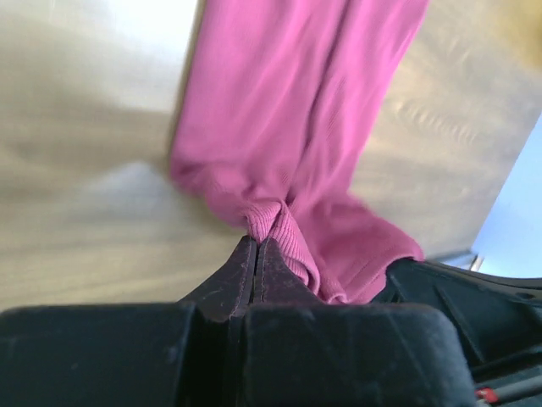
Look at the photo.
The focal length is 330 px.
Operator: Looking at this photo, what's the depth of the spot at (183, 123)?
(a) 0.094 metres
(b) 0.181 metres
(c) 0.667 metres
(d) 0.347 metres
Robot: (b) 0.181 metres
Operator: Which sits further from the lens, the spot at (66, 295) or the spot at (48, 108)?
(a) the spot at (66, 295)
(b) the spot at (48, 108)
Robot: (a) the spot at (66, 295)
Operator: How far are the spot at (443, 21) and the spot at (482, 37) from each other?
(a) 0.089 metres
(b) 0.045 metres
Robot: (a) 0.089 metres
